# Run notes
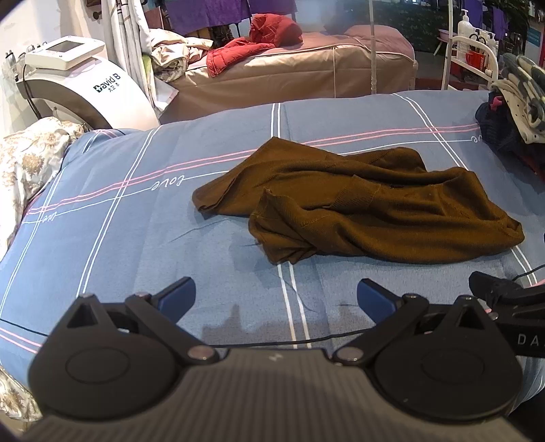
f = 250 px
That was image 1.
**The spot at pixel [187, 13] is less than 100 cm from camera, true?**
No

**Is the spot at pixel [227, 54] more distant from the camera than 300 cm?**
No

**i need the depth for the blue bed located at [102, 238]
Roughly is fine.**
Approx. 44 cm

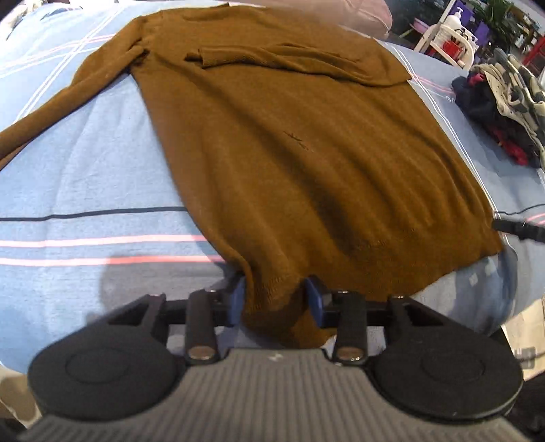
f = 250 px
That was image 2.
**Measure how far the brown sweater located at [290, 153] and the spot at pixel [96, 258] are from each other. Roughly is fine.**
Approx. 16 cm

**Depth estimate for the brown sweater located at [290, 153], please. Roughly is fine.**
Approx. 19 cm

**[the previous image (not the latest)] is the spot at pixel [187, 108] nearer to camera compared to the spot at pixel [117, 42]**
No

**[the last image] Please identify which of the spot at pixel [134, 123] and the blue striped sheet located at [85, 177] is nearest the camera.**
The blue striped sheet located at [85, 177]

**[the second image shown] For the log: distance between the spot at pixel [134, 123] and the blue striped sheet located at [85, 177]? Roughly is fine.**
Approx. 6 cm

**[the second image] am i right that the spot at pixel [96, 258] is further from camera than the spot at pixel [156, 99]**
No

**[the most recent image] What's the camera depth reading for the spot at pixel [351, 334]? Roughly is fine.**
Approx. 7 cm

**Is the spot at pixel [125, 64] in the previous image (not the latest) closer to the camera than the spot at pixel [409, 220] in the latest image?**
No

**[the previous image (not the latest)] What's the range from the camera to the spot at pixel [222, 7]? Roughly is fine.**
Approx. 143 cm

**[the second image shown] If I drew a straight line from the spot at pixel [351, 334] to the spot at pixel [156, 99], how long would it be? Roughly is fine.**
Approx. 23 cm

